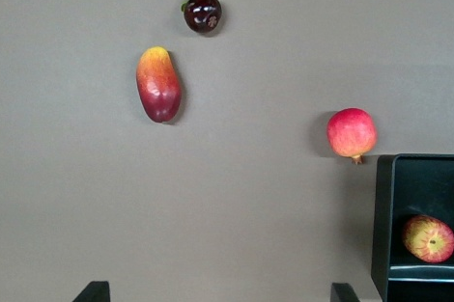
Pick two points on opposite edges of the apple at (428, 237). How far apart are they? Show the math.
True size ≈ 6.6 cm
Edge pixels: (419, 257), (438, 219)
Size in the image = √((438 − 419)² + (257 − 219)²) = 42 px
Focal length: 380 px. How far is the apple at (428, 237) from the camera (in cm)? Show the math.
Depth = focal length × true size ÷ size in the image = 380 × 6.6 ÷ 42 = 59.7 cm
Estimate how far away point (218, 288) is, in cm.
67.2
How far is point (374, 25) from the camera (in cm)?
61.5
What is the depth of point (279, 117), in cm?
63.8
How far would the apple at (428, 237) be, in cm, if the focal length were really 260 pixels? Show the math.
Depth = focal length × true size ÷ size in the image = 260 × 6.6 ÷ 42 = 40.9 cm
